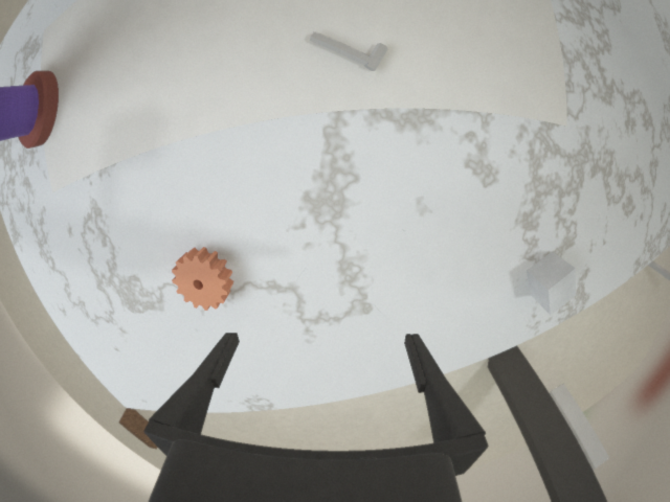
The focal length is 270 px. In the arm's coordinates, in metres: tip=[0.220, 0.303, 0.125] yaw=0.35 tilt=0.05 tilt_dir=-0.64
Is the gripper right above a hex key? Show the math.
Hex key: pixel (351, 51)
Spot straight below the gripper: (324, 253)
Offset right in the image ≈ 0.021 m
Offset up in the image ≈ 0.151 m
Image right, in the arm's axes = (cos(yaw), sin(yaw)) = (cos(0.35), sin(0.35)) = (0.939, 0.343)
Image up, in the arm's axes = (-sin(yaw), cos(yaw)) = (-0.343, 0.939)
Move = offset right × image right + offset up × image up = 0.021 × (0.939, 0.343) + 0.151 × (-0.343, 0.939) = (-0.032, 0.149) m
Target = tip + move = (0.220, 0.303) + (-0.032, 0.149) = (0.188, 0.452) m
Distance to move = √((-0.032)² + 0.149²) = 0.152 m
Lined up (within 0.02 m)? 0.152 ≥ 0.02, so no
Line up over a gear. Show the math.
Gear: pixel (205, 272)
Spot straight below the gripper: (324, 253)
Offset right in the image ≈ -0.097 m
Offset up in the image ≈ -0.007 m
Image right, in the arm's axes = (cos(yaw), sin(yaw)) = (cos(0.35), sin(0.35)) = (0.939, 0.343)
Image up, in the arm's axes = (-sin(yaw), cos(yaw)) = (-0.343, 0.939)
Move = offset right × image right + offset up × image up = -0.097 × (0.939, 0.343) + (-0.007) × (-0.343, 0.939) = (-0.089, -0.040) m
Target = tip + move = (0.220, 0.303) + (-0.089, -0.040) = (0.131, 0.263) m
Distance to move = √((-0.089)² + (-0.040)²) = 0.098 m
Lined up already (within 0.02 m)? 0.098 ≥ 0.02, so no
